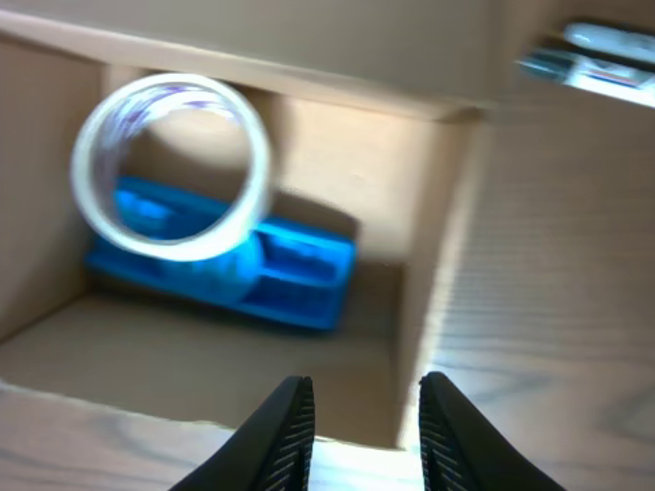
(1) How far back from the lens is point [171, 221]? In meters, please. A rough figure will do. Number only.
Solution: 0.24
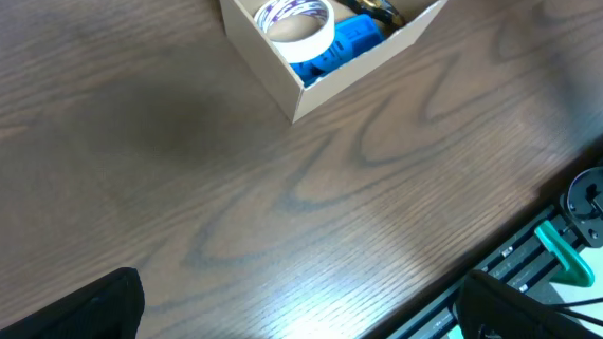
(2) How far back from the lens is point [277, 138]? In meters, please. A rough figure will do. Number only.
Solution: 0.39
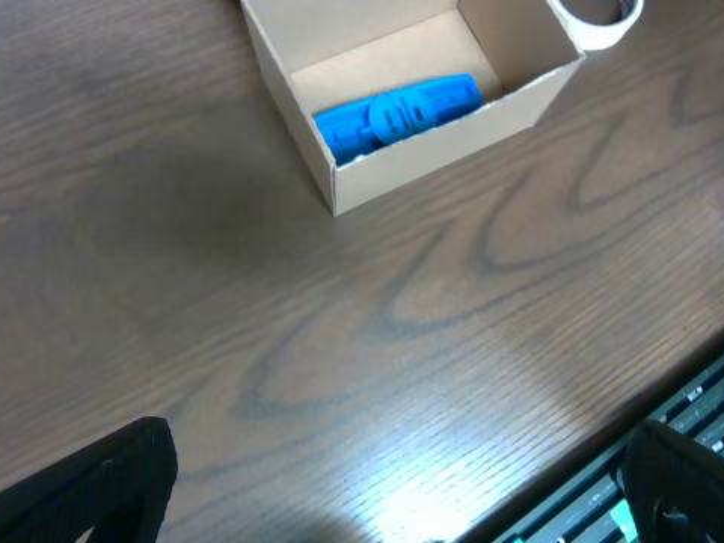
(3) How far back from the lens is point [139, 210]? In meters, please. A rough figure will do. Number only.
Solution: 0.39
